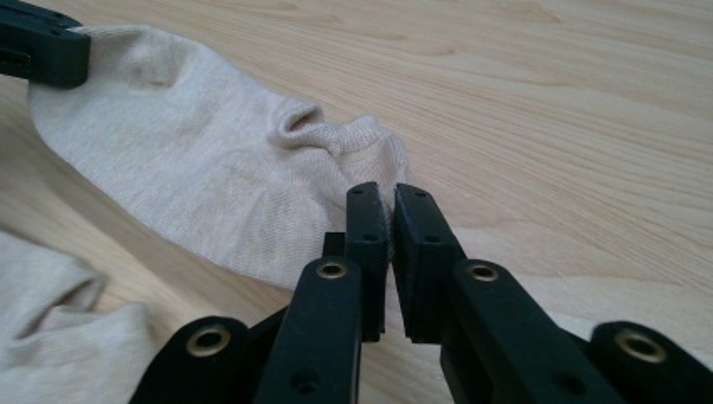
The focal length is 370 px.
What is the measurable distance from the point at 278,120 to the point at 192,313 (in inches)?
3.21

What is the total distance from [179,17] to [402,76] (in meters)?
0.170

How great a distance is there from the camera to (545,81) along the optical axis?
0.196 metres

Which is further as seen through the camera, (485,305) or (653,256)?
(653,256)

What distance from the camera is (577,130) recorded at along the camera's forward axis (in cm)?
17.5

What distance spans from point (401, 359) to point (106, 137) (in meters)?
0.144

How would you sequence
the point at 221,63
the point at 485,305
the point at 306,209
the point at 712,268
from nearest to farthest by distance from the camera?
the point at 485,305 < the point at 306,209 < the point at 712,268 < the point at 221,63

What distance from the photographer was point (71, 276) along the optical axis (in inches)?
5.39

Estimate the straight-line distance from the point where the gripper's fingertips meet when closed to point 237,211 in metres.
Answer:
0.047

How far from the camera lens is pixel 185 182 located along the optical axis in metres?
0.129

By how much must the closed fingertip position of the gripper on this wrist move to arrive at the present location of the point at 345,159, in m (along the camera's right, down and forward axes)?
(-0.013, -0.022, 0.020)

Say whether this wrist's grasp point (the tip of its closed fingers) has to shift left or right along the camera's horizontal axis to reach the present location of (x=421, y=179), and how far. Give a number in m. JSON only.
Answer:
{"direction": "right", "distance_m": 0.020}

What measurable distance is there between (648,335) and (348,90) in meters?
0.173

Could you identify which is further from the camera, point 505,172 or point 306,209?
point 505,172

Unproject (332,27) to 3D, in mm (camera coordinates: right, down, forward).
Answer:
(-16, -113, 238)

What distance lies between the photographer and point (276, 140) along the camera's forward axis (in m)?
0.141

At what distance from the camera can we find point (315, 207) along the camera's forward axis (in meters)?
0.112

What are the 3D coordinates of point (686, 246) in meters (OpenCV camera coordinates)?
(0.126, 0.017, 0.138)

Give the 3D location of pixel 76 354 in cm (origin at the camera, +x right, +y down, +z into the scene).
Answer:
(-9.1, 5.0, 11.9)

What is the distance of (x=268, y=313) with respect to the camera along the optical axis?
128 mm

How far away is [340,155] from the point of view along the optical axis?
133mm

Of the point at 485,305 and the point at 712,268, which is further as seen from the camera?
the point at 712,268

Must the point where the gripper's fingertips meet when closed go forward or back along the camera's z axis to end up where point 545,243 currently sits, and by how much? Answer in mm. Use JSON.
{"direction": "forward", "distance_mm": 29}

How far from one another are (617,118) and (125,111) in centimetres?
23.1

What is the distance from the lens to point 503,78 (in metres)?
0.199

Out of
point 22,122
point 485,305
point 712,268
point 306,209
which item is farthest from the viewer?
point 22,122

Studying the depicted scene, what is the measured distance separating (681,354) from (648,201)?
0.123 m
